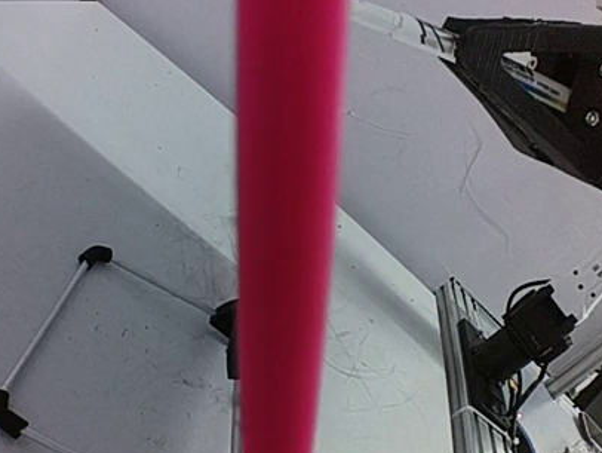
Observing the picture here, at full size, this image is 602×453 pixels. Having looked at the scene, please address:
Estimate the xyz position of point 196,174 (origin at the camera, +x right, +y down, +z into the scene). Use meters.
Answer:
(-0.109, -0.054, 0.518)

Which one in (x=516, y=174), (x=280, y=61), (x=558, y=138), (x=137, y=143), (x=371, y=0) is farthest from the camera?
(x=516, y=174)

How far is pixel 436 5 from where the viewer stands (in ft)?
2.115

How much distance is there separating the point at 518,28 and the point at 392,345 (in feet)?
1.411

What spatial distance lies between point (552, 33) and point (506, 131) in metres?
0.050

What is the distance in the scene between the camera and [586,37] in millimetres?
173

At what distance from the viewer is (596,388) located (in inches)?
44.01

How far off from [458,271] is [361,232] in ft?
0.601

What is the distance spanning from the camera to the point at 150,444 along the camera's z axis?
0.251 metres

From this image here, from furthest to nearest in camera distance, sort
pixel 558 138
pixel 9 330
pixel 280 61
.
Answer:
pixel 9 330 → pixel 558 138 → pixel 280 61

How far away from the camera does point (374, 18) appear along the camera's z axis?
0.545ft

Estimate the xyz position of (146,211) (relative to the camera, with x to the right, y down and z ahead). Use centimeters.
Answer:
(-12.8, -1.3, 40.5)

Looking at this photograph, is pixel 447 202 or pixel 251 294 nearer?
pixel 251 294

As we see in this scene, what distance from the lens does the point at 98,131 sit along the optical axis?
441 millimetres

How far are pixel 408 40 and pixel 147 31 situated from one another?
2.235 ft

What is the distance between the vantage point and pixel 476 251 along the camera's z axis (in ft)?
2.531

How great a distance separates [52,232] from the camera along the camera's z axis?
1.023 ft

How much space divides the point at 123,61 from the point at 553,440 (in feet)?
2.748

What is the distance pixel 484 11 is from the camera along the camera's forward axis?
25.02 inches

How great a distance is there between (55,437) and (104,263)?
0.140 metres

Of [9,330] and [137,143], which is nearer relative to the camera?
[9,330]

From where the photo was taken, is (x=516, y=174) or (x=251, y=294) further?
(x=516, y=174)

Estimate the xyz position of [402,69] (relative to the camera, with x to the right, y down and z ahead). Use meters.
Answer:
(0.146, -0.224, 0.690)
